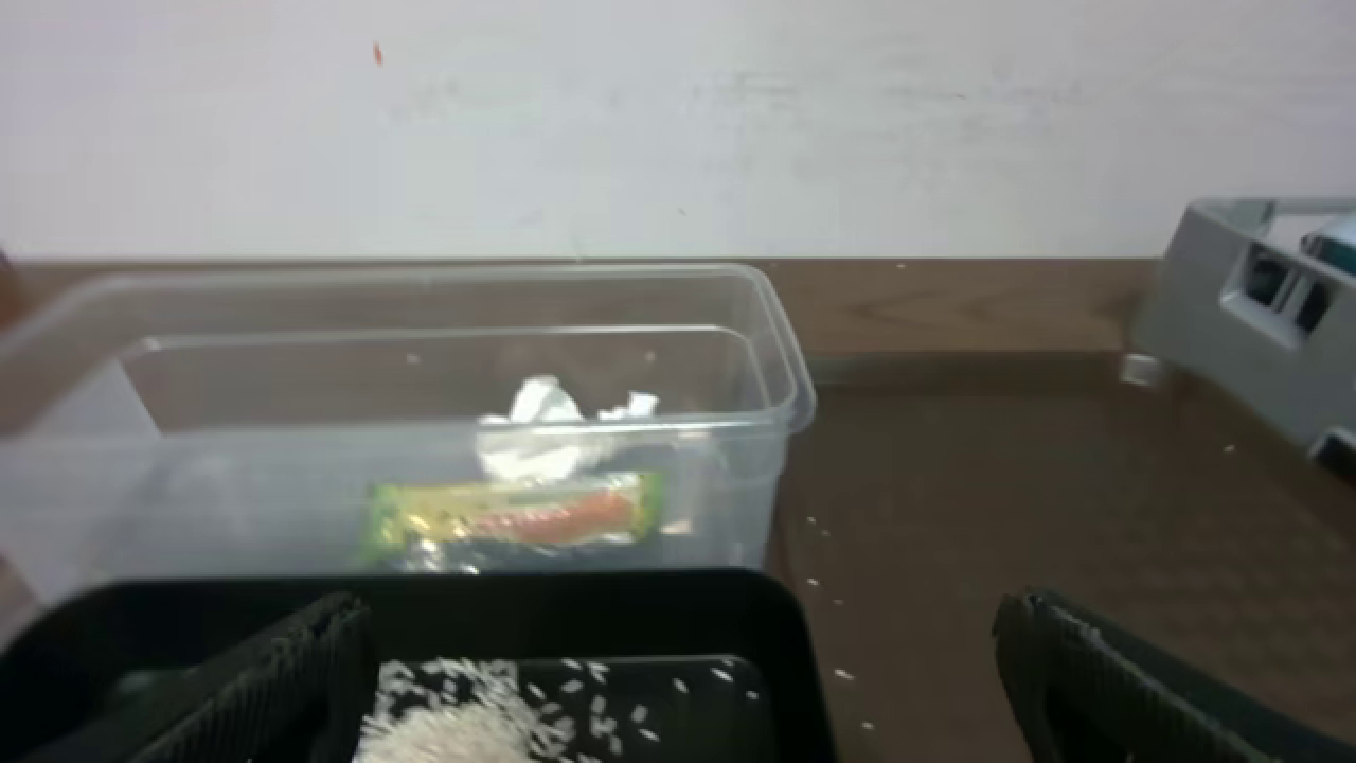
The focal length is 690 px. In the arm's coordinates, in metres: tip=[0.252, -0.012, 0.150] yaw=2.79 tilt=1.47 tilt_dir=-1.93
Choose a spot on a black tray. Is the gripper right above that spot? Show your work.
Black tray: pixel (670, 626)
Where the gripper would land: below the image
Error right in the image: about 0.000 m
Error up in the image: about 0.112 m
Image right, in the arm's axes = (cos(yaw), sin(yaw)) = (cos(2.79), sin(2.79)) = (-0.939, 0.344)
Image up, in the arm's axes = (-sin(yaw), cos(yaw)) = (-0.344, -0.939)
Move = error right * image right + error up * image up = 0.000 * (-0.939, 0.344) + 0.112 * (-0.344, -0.939) = (-0.039, -0.105) m
New position = tip + move = (0.252, -0.012) + (-0.039, -0.105) = (0.213, -0.117) m
Length of the move = sqrt((-0.039)^2 + (-0.105)^2) = 0.112 m
Lined up (within 0.02 m)? 0.112 >= 0.02, so no
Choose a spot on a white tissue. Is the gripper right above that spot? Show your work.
White tissue: pixel (524, 456)
Where the gripper would land: below the image
Error right in the image: about -0.051 m
Error up in the image: about 0.121 m
Image right, in the arm's axes = (cos(yaw), sin(yaw)) = (cos(2.79), sin(2.79)) = (-0.939, 0.344)
Image up, in the arm's axes = (-sin(yaw), cos(yaw)) = (-0.344, -0.939)
Move = error right * image right + error up * image up = -0.051 * (-0.939, 0.344) + 0.121 * (-0.344, -0.939) = (0.006, -0.131) m
New position = tip + move = (0.252, -0.012) + (0.006, -0.131) = (0.258, -0.143) m
Length of the move = sqrt(0.006^2 + (-0.131)^2) = 0.131 m
Lined up (within 0.02 m)? 0.131 >= 0.02, so no
